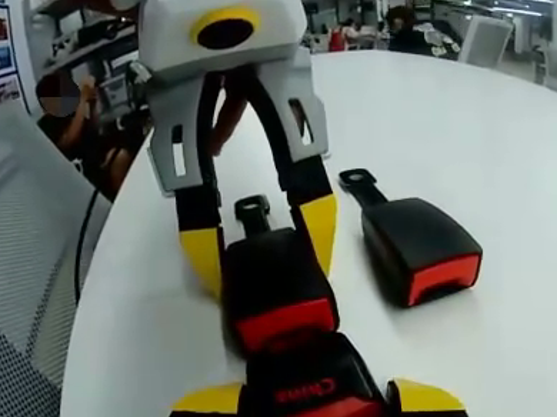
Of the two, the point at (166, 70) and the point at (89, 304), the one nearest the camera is the point at (166, 70).
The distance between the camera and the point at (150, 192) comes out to 0.317 metres.
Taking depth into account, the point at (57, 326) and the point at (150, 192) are 0.182 metres apart.
